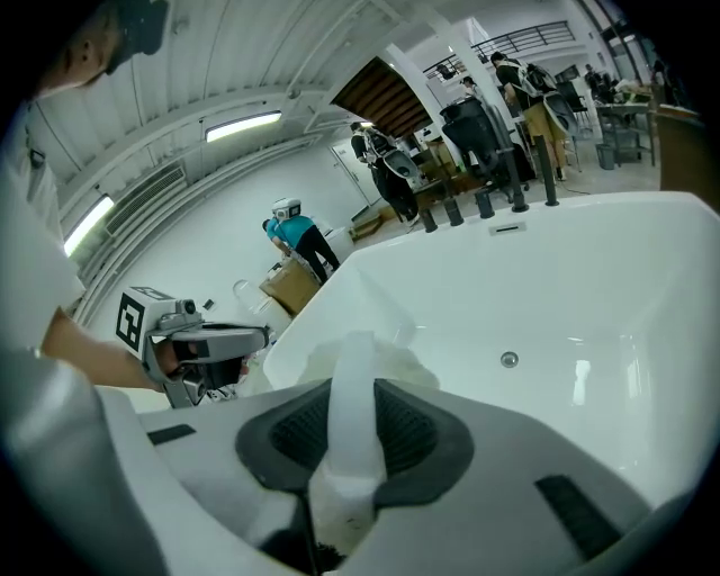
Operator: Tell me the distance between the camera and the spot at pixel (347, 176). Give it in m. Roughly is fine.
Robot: 3.8 m
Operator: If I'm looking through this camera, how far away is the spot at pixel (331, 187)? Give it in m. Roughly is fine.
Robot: 3.5 m
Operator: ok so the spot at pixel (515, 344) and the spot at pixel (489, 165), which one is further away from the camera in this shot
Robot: the spot at pixel (489, 165)
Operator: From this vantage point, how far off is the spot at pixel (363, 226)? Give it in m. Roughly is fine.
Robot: 3.4 m
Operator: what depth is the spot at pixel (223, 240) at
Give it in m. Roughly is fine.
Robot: 2.3 m
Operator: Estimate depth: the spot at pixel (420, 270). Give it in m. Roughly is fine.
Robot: 0.7 m
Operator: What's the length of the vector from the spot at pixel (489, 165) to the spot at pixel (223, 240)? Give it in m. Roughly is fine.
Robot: 3.7 m
